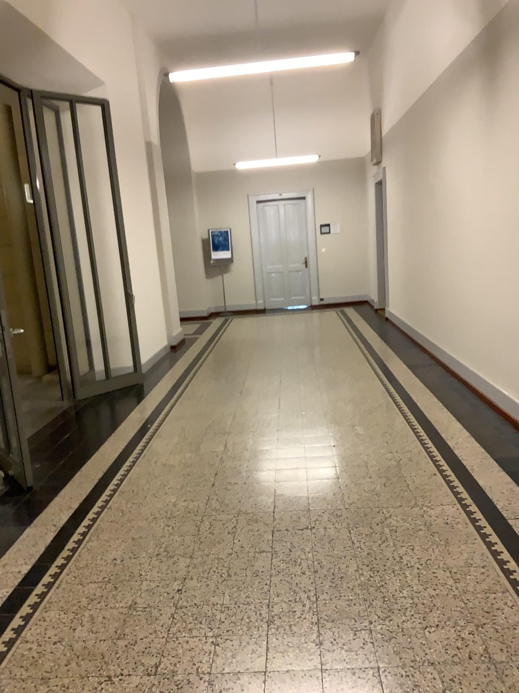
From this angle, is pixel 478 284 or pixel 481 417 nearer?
pixel 481 417

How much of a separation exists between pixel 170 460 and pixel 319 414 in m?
1.41

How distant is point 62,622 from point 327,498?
1573mm

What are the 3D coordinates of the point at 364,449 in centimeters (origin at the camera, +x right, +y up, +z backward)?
(75, -78, -409)

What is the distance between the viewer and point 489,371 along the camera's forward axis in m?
4.84

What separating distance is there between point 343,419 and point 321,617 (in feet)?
8.17

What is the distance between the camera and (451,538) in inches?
112

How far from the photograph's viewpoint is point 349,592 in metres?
2.48

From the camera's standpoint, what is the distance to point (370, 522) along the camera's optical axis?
3.06m

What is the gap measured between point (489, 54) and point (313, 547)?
382 centimetres

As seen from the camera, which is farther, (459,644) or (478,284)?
(478,284)

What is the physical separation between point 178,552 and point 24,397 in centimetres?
161

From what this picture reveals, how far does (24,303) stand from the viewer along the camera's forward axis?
3.89 metres

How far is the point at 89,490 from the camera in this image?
3740 millimetres

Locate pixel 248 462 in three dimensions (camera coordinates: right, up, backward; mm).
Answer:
(-66, -854, -3986)

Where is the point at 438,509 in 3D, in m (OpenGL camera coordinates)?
(0.98, -0.93, -3.15)

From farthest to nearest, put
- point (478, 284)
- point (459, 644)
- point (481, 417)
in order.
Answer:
point (478, 284) → point (481, 417) → point (459, 644)

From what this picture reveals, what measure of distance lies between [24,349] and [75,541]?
4.59 ft

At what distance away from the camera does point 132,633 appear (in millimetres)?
2328

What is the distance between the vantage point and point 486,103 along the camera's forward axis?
14.8 ft

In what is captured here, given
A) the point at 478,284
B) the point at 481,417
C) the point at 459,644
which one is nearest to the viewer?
the point at 459,644

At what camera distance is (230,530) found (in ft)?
10.1
